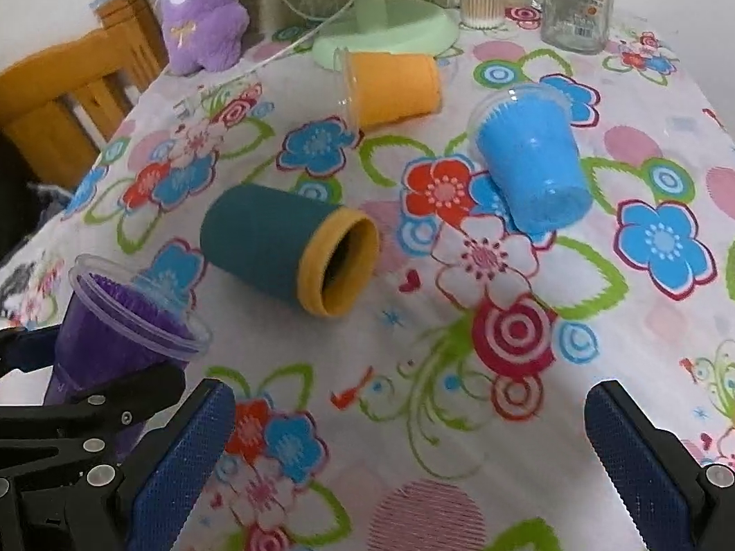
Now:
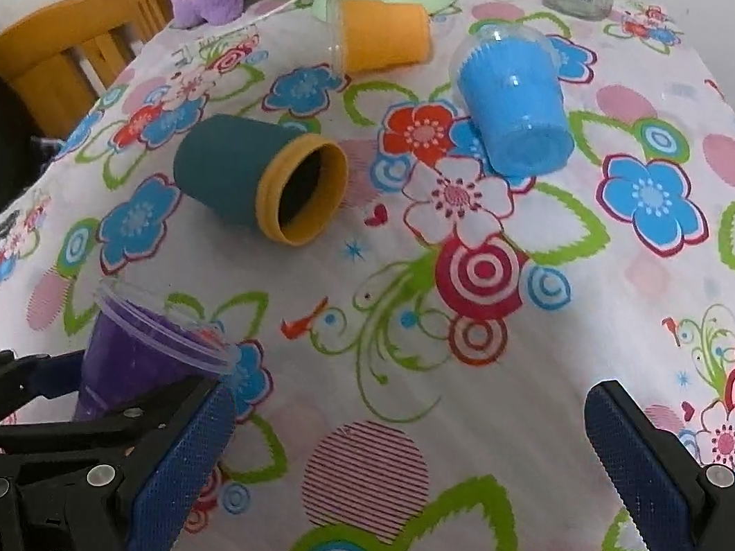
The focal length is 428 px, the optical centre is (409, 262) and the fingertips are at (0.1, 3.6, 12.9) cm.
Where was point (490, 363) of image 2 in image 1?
[530, 418]
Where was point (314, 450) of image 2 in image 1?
[375, 510]
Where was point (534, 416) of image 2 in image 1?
[573, 461]
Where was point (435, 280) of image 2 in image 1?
[473, 343]
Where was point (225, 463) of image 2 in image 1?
[289, 529]
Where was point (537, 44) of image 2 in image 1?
[551, 102]
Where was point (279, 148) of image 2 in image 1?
[316, 226]
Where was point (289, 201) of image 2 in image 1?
[327, 276]
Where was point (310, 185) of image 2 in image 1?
[342, 256]
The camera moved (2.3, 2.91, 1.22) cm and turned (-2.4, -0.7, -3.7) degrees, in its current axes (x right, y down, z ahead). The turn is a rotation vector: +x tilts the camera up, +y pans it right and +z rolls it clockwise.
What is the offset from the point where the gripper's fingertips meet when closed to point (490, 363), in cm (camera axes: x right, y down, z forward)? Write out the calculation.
Match in image 1: (530, 418)
Lens distortion: too large to triangulate
Depth ≈ 20.2 cm
Right of the camera ≈ 3.9 cm
Down from the camera ≈ 4.9 cm
From the fingertips = (right, down, depth) - fingertips = (3.9, 4.9, 20.2) - (0.1, 3.6, 12.9) = (3.8, 1.3, 7.3) cm
Between the fingers? no
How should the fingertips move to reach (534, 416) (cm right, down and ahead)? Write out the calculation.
Match in image 1: (573, 461)
Lens distortion: too large to triangulate
Depth ≈ 18.5 cm
Right of the camera ≈ 5.8 cm
Down from the camera ≈ 7.2 cm
From the fingertips = (right, down, depth) - fingertips = (5.8, 7.2, 18.5) - (0.1, 3.6, 12.9) = (5.7, 3.6, 5.6) cm
Between the fingers? no
